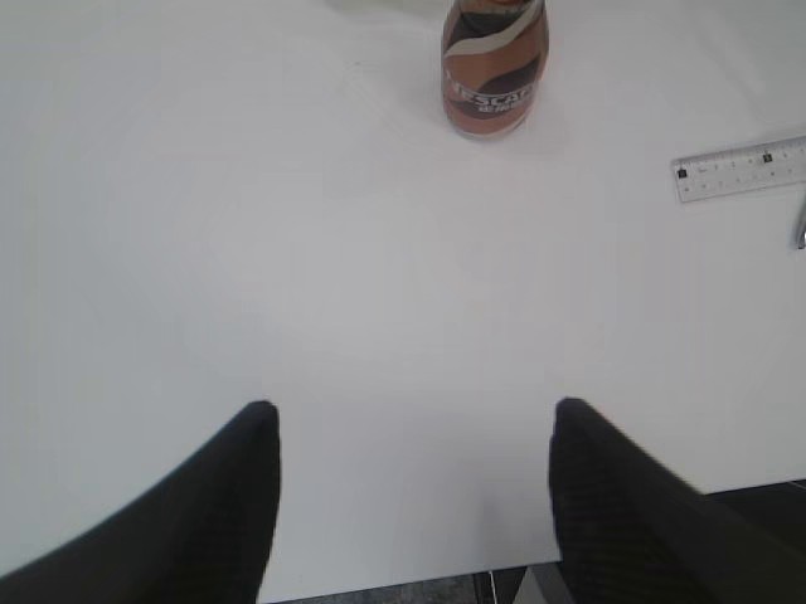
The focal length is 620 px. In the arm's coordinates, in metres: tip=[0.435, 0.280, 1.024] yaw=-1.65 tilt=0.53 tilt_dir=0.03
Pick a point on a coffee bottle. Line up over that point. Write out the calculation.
Coffee bottle: pixel (494, 38)
Going straight down, the gripper lands at: (434, 399)
Offset right in the image ~ 0.029 m
Offset up in the image ~ 0.172 m
Image right, in the arm's axes = (cos(yaw), sin(yaw)) = (cos(-1.65), sin(-1.65)) = (-0.079, -0.997)
Image up, in the arm's axes = (-sin(yaw), cos(yaw)) = (0.997, -0.079)
Move = offset right * image right + offset up * image up = 0.029 * (-0.079, -0.997) + 0.172 * (0.997, -0.079) = (0.169, -0.043) m
New position = tip + move = (0.435, 0.280) + (0.169, -0.043) = (0.604, 0.237) m
Length of the move = sqrt(0.169**2 + (-0.043)**2) = 0.174 m
Lined up before the move (within 0.02 m)? 0.174 >= 0.02, so no
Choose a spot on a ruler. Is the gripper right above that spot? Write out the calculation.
Ruler: pixel (771, 164)
Going straight down, the gripper lands at: (434, 399)
Offset right in the image ~ 0.207 m
Offset up in the image ~ 0.147 m
Image right, in the arm's axes = (cos(yaw), sin(yaw)) = (cos(-1.65), sin(-1.65)) = (-0.079, -0.997)
Image up, in the arm's axes = (-sin(yaw), cos(yaw)) = (0.997, -0.079)
Move = offset right * image right + offset up * image up = 0.207 * (-0.079, -0.997) + 0.147 * (0.997, -0.079) = (0.130, -0.218) m
New position = tip + move = (0.435, 0.280) + (0.130, -0.218) = (0.565, 0.062) m
Length of the move = sqrt(0.130**2 + (-0.218)**2) = 0.254 m
Lined up (within 0.02 m)? 0.254 >= 0.02, so no
